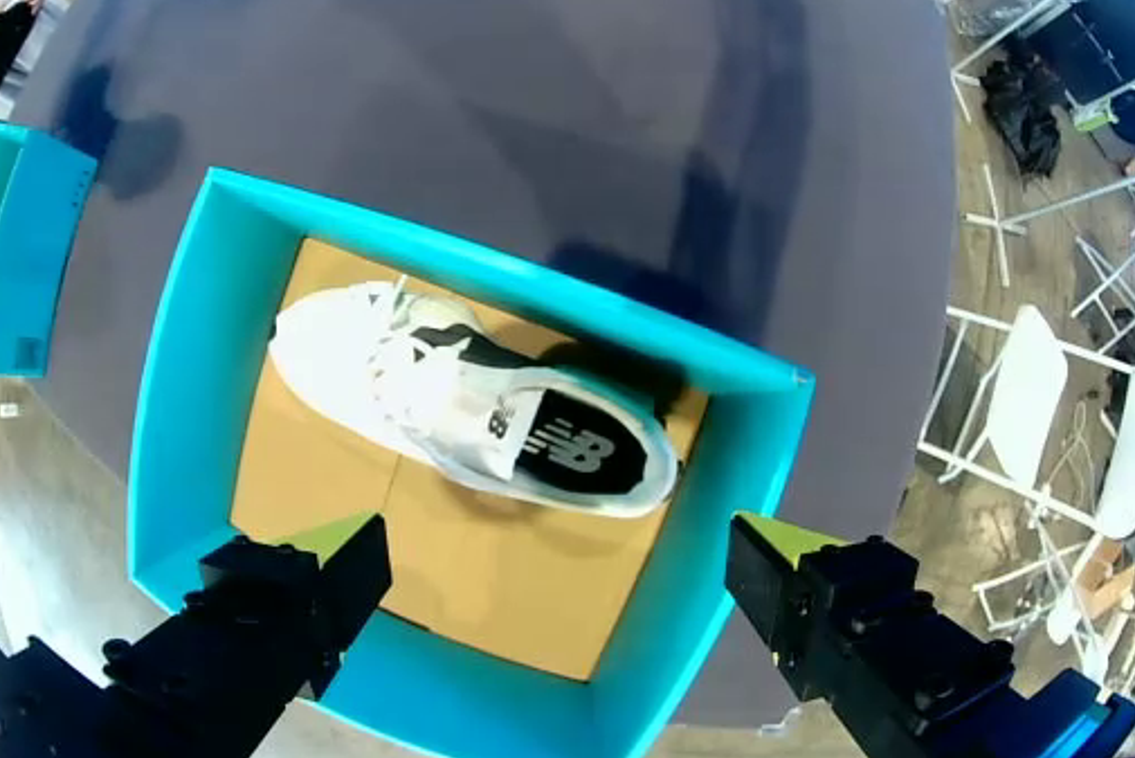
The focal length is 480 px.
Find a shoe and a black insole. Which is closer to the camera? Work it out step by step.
Shoe: pixel (401, 367), depth ~ 26.9 cm
Black insole: pixel (580, 450), depth ~ 30.4 cm
Compare the depths: 26.9 < 30.4
Closer to the camera: shoe
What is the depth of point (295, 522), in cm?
34.1
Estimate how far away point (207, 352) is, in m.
0.271
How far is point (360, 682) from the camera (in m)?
0.241
